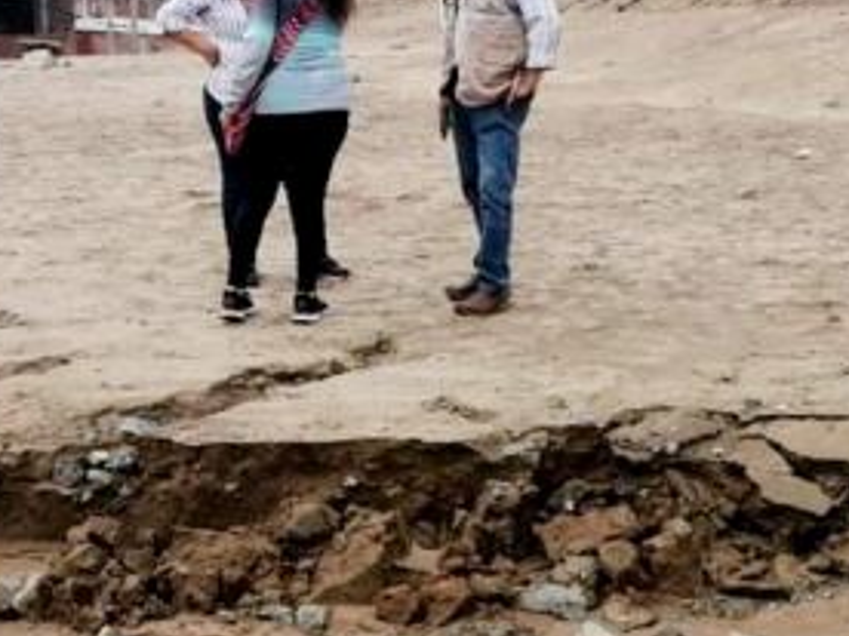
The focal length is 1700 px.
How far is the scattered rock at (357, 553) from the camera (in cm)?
417.6
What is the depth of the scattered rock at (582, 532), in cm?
430.5
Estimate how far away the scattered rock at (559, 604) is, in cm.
410.9
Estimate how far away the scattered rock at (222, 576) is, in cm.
418.6
